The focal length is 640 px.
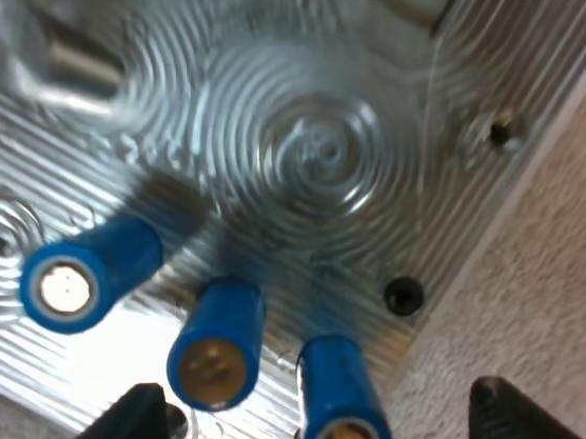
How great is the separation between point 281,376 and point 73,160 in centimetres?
7.6

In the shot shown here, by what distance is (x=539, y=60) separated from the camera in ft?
0.508

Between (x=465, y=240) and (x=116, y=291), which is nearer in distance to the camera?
(x=116, y=291)

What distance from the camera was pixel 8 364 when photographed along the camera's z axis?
6.51 inches

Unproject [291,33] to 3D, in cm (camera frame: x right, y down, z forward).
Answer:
(0.0, -4.4, 15.2)

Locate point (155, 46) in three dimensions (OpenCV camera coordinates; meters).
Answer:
(-0.032, -0.040, 0.152)

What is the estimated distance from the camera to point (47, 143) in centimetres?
15.6

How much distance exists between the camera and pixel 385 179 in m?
0.159

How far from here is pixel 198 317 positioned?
134 millimetres

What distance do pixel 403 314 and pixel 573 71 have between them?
0.071 metres

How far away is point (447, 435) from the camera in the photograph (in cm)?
22.7

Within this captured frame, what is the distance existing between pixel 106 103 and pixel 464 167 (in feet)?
0.289

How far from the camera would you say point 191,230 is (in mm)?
162

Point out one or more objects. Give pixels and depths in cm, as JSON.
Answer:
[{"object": "cells", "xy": [215, 348], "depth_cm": 12.4}]

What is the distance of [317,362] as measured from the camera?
0.496 feet

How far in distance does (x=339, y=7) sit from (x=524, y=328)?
0.132m

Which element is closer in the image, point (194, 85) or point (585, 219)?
point (194, 85)

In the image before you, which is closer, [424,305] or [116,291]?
[116,291]
